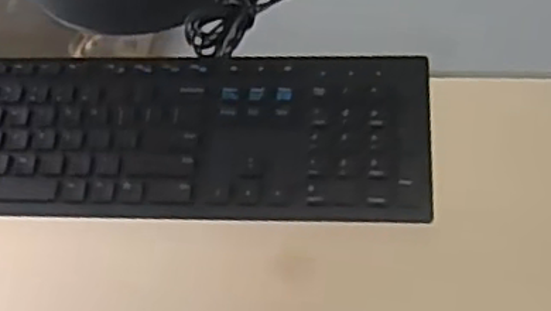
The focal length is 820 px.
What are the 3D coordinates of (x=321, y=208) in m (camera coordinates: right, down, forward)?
(0.029, 0.033, 0.512)

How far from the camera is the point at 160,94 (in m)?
0.57

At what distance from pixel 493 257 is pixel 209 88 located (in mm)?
455

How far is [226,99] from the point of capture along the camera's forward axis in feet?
1.83

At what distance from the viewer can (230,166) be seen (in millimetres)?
532

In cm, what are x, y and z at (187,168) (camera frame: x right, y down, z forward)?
(-5.8, 0.9, 53.7)

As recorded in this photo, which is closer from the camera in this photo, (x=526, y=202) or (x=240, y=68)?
(x=240, y=68)

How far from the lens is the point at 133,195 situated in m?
0.53

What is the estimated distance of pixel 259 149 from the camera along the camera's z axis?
0.54m

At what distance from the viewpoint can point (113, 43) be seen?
1.89 metres

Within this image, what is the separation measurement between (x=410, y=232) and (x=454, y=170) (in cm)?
8.5

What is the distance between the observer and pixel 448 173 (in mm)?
869

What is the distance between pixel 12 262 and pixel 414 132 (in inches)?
21.10

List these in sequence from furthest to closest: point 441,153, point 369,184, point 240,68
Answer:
1. point 441,153
2. point 240,68
3. point 369,184

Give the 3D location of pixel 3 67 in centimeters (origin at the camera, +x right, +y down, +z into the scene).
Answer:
(-19.7, -6.4, 59.8)

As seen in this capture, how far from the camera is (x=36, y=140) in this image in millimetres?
562

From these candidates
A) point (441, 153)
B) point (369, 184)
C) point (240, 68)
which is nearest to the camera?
point (369, 184)

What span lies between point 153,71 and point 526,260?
1.642 ft

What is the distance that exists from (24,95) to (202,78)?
0.419 feet

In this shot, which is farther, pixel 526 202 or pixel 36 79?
pixel 526 202

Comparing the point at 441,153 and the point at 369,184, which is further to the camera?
the point at 441,153

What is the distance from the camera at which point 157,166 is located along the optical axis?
540 mm

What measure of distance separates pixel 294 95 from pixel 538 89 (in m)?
0.38
